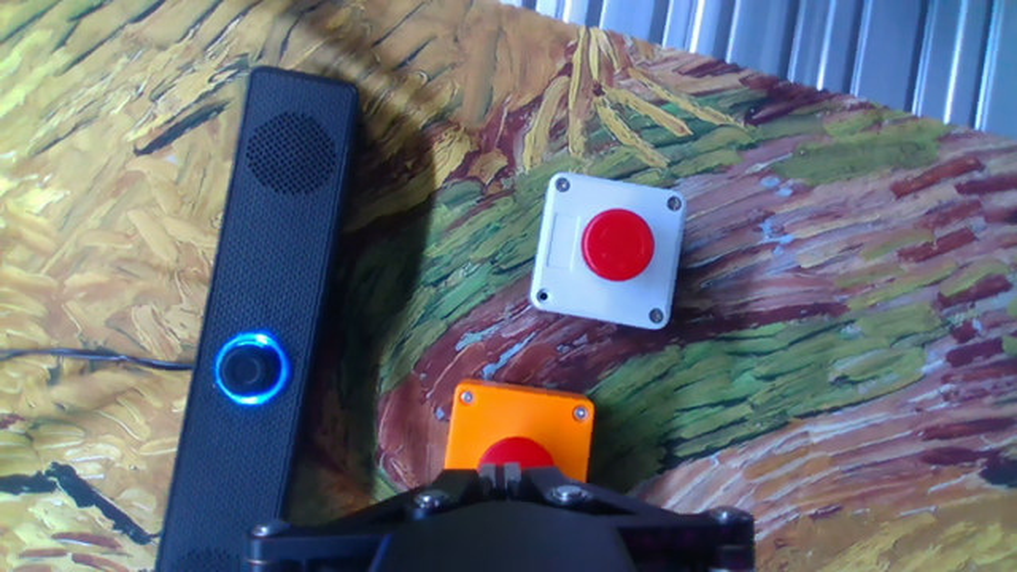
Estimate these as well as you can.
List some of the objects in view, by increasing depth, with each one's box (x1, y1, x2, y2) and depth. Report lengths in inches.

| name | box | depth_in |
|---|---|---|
| white box red button | [531, 173, 686, 329] | 13.1 |
| orange box red button | [445, 380, 594, 481] | 14.2 |
| black soundbar speaker | [157, 68, 358, 572] | 14.7 |

